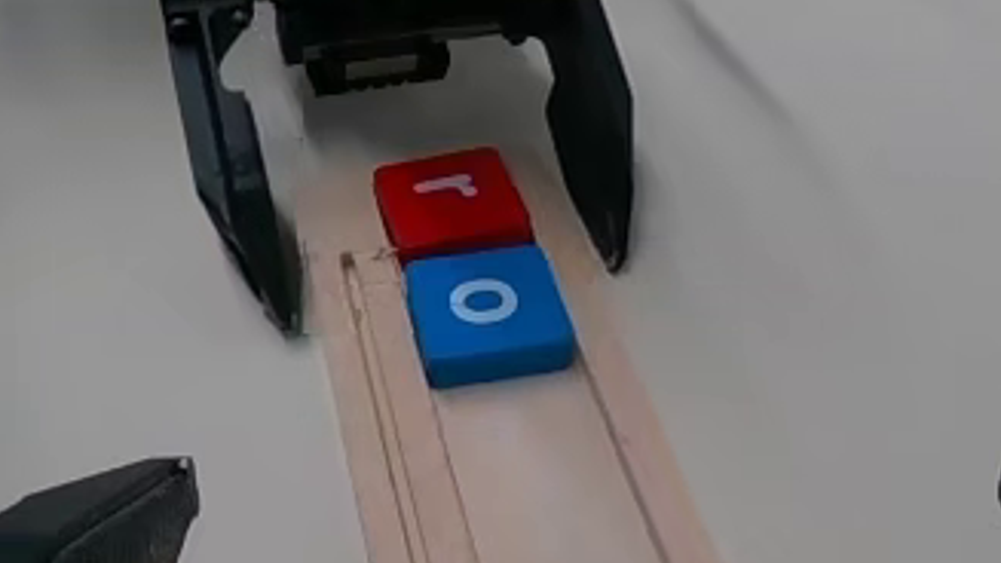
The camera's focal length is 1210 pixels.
To fit around the blue block, the fingers should spread 30 mm.
distance from the blue block at (488, 313) to the red tile at (454, 200) is roughly 36 mm
Side to side, the width of the red tile is about 31 mm.
